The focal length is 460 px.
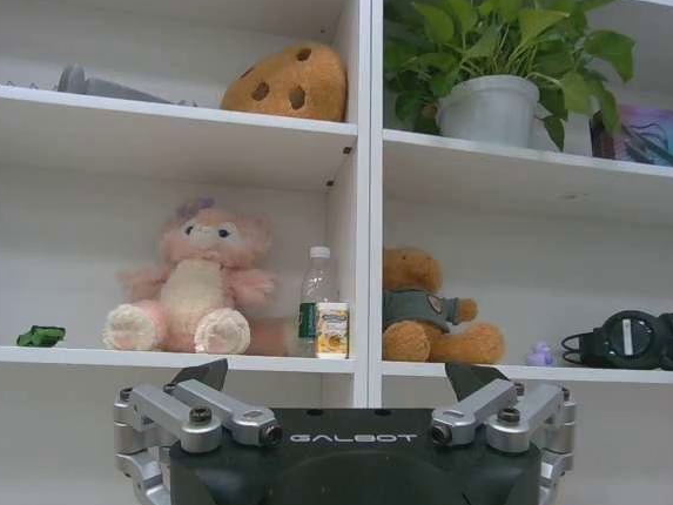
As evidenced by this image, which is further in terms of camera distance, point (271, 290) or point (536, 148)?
point (536, 148)

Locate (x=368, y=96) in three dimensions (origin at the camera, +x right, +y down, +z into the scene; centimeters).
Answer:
(4.8, -23.8, 71.1)

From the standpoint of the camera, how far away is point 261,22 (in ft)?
3.058

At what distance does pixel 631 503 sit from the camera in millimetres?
907

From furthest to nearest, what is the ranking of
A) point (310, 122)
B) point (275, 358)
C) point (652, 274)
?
point (652, 274) > point (310, 122) > point (275, 358)

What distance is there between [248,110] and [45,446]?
2.140 ft

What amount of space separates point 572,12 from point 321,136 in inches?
18.01

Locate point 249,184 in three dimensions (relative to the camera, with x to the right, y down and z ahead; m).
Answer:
(-0.167, -0.129, 0.877)

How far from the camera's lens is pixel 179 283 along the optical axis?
697mm

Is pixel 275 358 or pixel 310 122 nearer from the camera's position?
pixel 275 358

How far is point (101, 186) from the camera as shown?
2.705 ft

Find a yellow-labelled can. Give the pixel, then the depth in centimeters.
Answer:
[332, 329], 64.9 centimeters

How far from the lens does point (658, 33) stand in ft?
3.167

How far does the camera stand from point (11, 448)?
0.700 metres

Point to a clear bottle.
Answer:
(313, 302)

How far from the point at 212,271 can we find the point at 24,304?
0.343m

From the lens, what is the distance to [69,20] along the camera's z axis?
2.876 feet

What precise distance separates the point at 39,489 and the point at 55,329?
0.316m

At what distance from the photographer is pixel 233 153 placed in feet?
2.441
